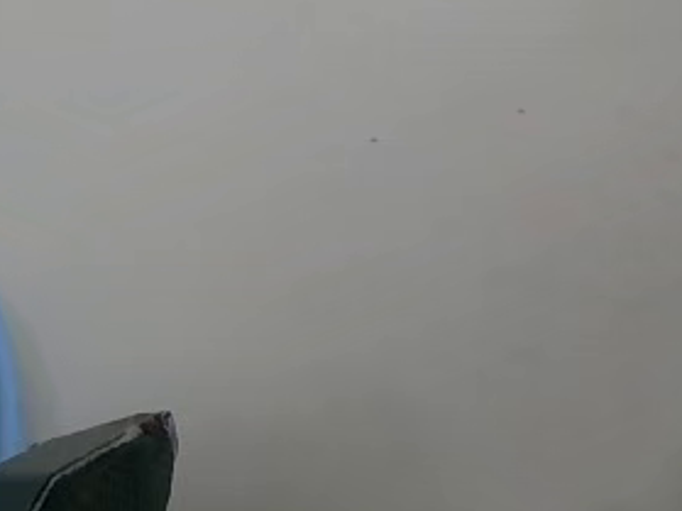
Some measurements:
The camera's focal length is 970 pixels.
Question: Point column 492, row 138 vs point column 614, row 287: is the first one nearer the camera? Return a boolean.
Answer: false

Question: What's the distance to point column 585, row 184 from the camera position? A rough figure will do.
Answer: 18 centimeters

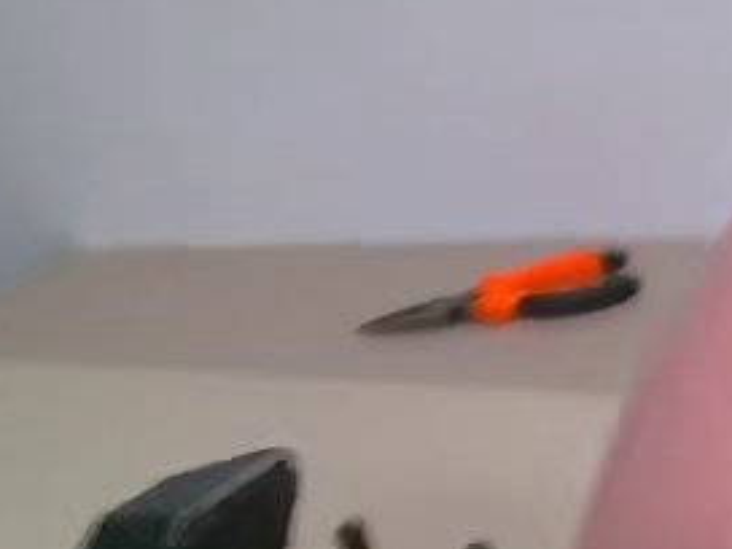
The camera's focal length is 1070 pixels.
Question: Point column 4, row 181 vs point column 351, row 326: is the first one nearer the camera? Return a boolean.
Answer: false

Question: What's the distance to point column 539, row 230 from the camera position? A rough figure will do.
Answer: 68 centimeters

